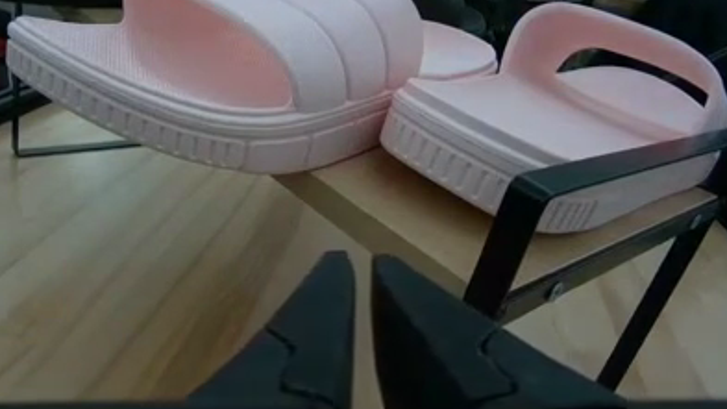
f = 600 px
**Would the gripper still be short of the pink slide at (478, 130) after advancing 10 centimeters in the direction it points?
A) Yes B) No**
B) No

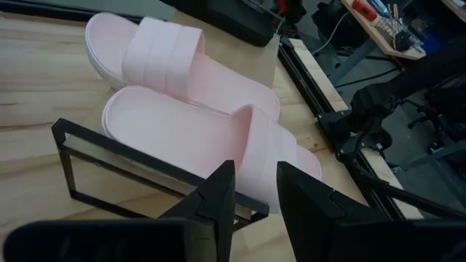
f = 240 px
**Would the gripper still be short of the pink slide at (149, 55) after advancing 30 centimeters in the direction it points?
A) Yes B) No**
B) No

